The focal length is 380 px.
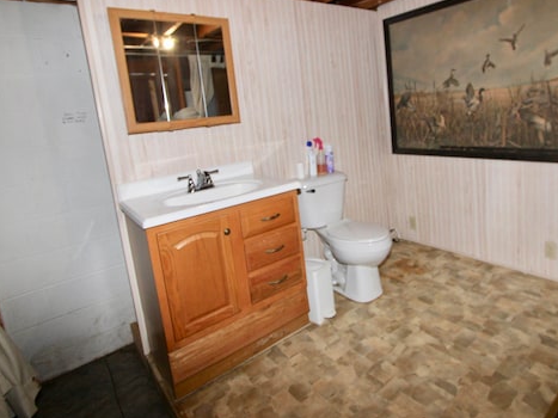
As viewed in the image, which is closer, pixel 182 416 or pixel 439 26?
pixel 182 416

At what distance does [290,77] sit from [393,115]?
1021 millimetres

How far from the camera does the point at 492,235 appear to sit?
2593 mm

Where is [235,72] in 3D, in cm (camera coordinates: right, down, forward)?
(-25, -83, 232)

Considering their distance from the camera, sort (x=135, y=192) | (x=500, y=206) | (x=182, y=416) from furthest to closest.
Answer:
(x=500, y=206) > (x=135, y=192) > (x=182, y=416)

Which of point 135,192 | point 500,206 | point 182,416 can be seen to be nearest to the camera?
point 182,416

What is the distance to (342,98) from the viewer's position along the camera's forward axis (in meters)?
2.84

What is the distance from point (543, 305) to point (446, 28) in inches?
74.7

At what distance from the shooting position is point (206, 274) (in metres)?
1.82

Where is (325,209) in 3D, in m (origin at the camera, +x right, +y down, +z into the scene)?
(0.32, 0.00, 2.53)

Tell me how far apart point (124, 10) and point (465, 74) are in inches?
82.5

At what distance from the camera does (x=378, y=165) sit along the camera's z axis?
124 inches

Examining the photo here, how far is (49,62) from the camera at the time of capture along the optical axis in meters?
2.04

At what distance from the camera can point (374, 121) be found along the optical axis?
306cm

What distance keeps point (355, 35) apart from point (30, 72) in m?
2.11

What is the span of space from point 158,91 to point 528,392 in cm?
225

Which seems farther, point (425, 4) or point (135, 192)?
point (425, 4)

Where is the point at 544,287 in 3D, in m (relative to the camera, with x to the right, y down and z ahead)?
(1.67, 0.49, 2.26)

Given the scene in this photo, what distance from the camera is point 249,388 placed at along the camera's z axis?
184cm

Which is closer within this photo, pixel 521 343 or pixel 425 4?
pixel 521 343

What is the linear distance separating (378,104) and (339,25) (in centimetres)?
70

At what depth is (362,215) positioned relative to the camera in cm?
312

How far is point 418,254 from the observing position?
2963mm
